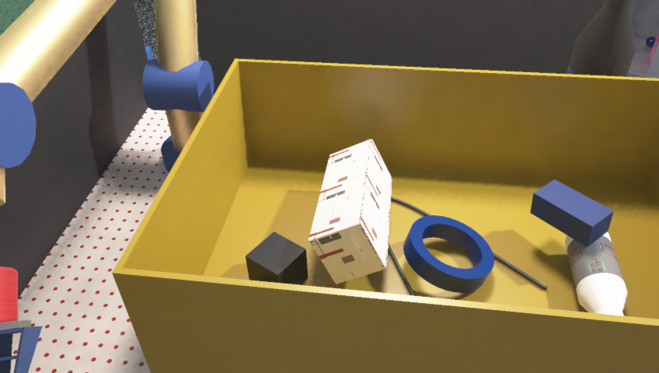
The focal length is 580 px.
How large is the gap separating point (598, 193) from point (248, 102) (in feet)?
1.70

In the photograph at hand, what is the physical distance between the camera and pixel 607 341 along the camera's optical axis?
1.536 feet

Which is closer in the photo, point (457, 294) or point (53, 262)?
point (457, 294)

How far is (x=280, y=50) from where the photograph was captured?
1314 mm

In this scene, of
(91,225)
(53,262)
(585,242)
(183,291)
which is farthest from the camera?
(91,225)

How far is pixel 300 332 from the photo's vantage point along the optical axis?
1.705ft

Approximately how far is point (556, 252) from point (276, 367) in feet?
1.29

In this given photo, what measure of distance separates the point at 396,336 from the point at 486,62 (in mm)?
912

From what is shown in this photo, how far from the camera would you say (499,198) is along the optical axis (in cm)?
82.1

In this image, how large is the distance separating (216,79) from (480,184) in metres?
0.77

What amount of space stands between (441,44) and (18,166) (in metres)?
0.88

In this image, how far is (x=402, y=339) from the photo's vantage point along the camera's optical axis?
50.5 cm

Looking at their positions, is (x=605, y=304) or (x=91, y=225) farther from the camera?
(x=91, y=225)

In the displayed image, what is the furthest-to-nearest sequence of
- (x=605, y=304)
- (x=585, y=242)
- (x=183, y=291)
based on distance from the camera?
1. (x=585, y=242)
2. (x=605, y=304)
3. (x=183, y=291)

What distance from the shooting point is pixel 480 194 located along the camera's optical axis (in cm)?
82.8

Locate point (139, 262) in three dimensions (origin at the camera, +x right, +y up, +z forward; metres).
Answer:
(-0.177, -0.071, 0.542)

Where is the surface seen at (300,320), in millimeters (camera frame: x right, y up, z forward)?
(-26, -117, 509)

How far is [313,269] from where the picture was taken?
2.381ft

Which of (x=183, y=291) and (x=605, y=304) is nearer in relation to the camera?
(x=183, y=291)

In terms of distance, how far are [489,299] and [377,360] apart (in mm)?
211

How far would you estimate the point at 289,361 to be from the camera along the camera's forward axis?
1.811ft

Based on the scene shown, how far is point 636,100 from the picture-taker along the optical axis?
75.5 cm

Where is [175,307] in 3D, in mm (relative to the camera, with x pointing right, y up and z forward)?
(-139, -109, 523)
